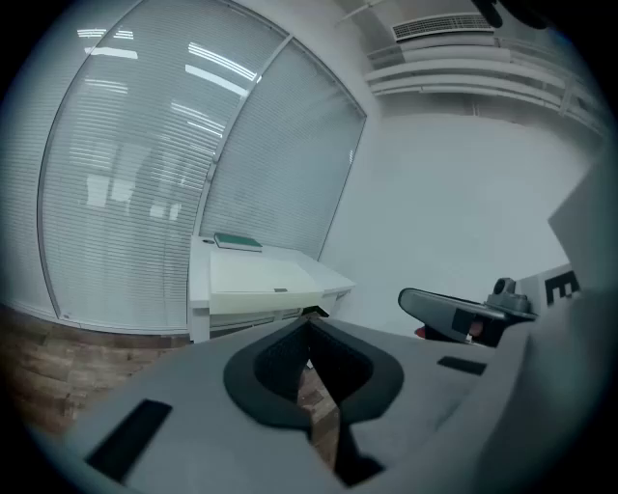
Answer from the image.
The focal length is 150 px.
Tell me how far it is between the book at 238,241 and point 388,145. Report lengths in centimeters. Roughly is fine. Format: JSON
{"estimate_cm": 151}

In this image, which is closer: point 228,329 or the book at 238,241? Format: JSON
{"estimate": "book at 238,241"}

I need to know if point 190,160 is closer than 30cm to the camera. Format: JSON
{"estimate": false}

How far does the camera sit from point 324,306 in centimeters? Roughly is fine. Format: JSON
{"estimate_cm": 171}

